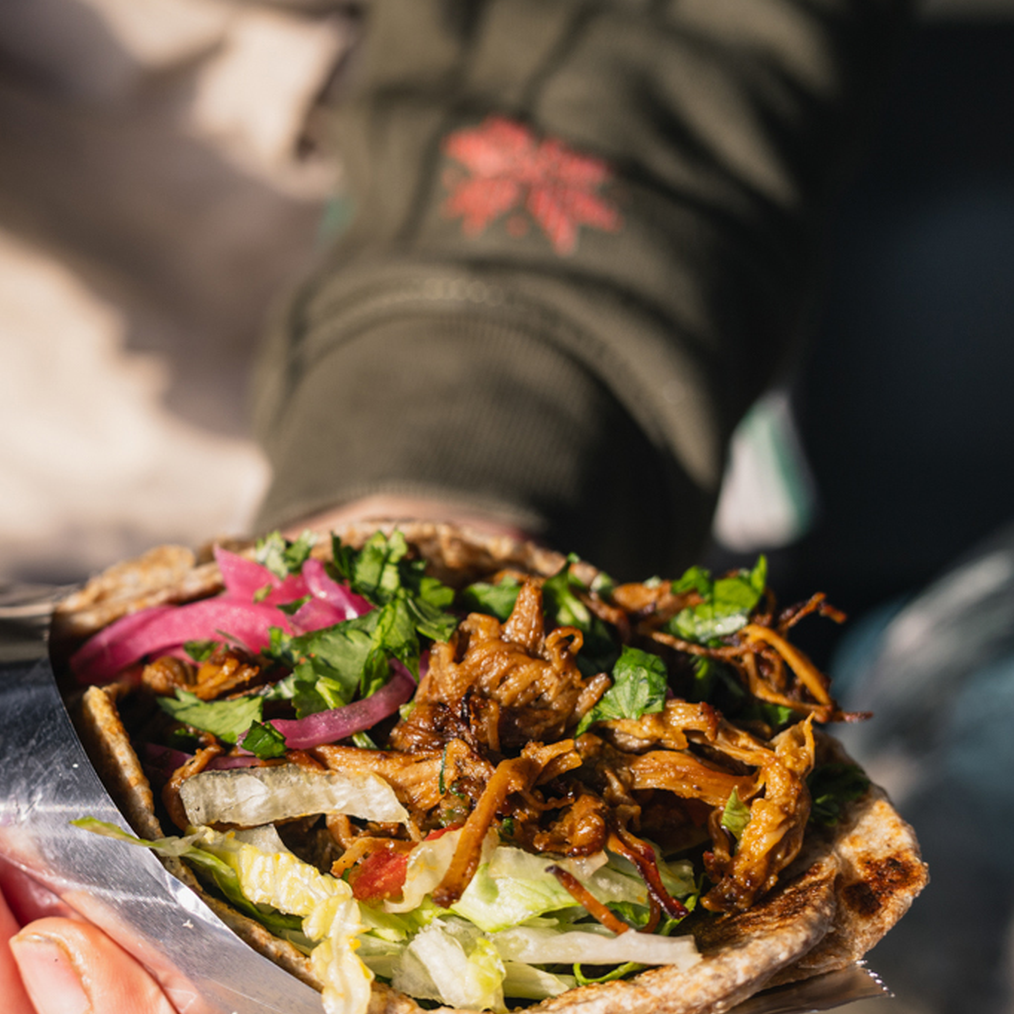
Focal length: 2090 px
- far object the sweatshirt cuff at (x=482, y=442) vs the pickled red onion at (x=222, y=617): sweatshirt cuff
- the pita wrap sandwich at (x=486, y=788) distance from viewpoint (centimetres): 28.2
